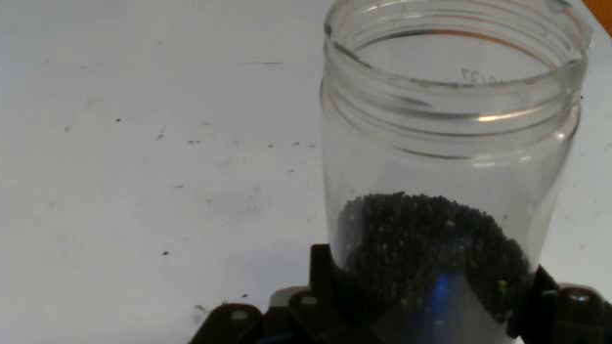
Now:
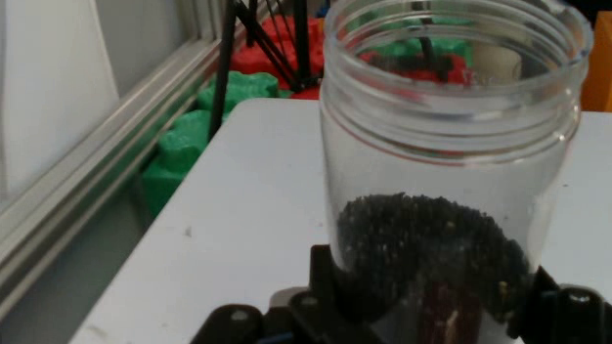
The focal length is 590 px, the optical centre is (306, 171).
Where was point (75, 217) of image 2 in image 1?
out of view
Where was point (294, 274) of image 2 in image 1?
[13, 191]
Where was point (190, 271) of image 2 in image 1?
out of view
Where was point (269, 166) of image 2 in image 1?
[19, 64]
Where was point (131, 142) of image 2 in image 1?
out of view
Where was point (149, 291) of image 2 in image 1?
out of view
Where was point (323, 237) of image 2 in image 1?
[65, 144]
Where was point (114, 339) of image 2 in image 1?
out of view
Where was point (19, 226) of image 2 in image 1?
out of view
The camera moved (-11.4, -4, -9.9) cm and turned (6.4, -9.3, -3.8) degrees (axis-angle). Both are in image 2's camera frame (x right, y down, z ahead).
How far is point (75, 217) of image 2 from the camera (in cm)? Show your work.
In image 1: out of view, so can't triangulate
Depth ≈ 67.0 cm
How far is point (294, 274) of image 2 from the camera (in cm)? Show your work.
In image 1: (13, 191)
Lens distortion: small
Corrected for the turn = (13, 191) rotated by (-6.4, 9.3, 3.8) degrees = (120, 239)
Disparity in x = 120 - 294 = -174 px
Pixels from centre = 120 - 306 = -186 px
Depth = (focal length · move right - pixels from centre · move ahead) / disparity = (590 · (-11.4) - (-186) · (-9.9)) / (-174) = (-6726 - 1841.4) / (-174) = -8567.4 / (-174) = 49.2 cm
